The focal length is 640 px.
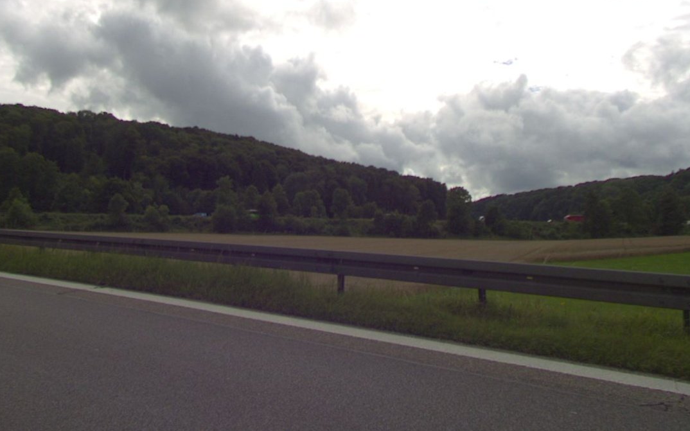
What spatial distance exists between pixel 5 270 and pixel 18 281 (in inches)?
66.2

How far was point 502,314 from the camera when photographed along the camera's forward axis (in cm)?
3779

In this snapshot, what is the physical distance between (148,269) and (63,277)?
2.23 m

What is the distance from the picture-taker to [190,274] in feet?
30.8

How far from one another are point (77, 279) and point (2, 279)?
1.64m

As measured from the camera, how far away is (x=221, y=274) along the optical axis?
913 cm

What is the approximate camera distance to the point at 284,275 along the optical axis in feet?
28.9

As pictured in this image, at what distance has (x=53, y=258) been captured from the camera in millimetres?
11640

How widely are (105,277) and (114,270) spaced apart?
0.22 metres

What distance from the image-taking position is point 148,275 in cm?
960

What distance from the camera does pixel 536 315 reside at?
1540 inches

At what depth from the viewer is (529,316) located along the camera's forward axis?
123ft

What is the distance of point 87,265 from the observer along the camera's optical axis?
35.9 feet

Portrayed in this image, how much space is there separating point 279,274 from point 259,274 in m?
0.36

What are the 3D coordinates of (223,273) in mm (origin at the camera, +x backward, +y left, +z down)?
(-9173, 1776, 807)

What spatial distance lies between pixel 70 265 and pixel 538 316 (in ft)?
102

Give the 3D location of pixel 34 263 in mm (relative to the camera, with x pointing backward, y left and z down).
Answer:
(-11845, 5943, 890)

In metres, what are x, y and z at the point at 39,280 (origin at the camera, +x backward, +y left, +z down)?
(-10.94, 5.39, 1.12)
